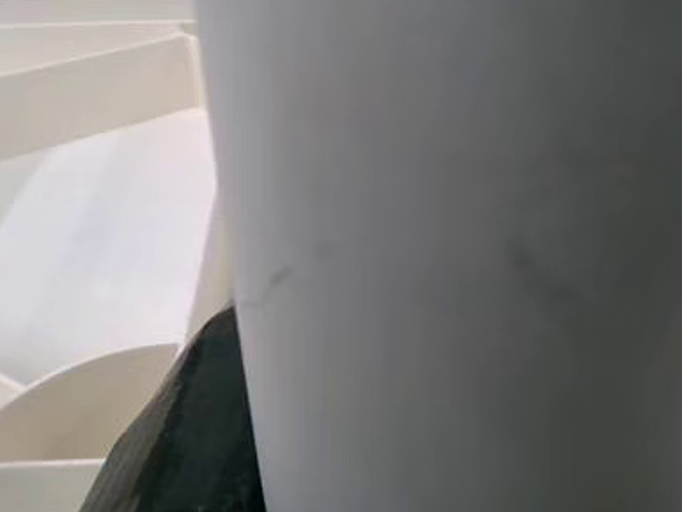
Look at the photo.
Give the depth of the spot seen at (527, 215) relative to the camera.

around 4.8 cm

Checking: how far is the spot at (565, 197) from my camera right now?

around 4.7 cm

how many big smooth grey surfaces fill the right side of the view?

there is one.

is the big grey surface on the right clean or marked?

marked with faint smudges

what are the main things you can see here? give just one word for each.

surface, panels, wedge

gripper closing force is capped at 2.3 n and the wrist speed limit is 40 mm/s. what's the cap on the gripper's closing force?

the closing force is capped at 2.3 n.

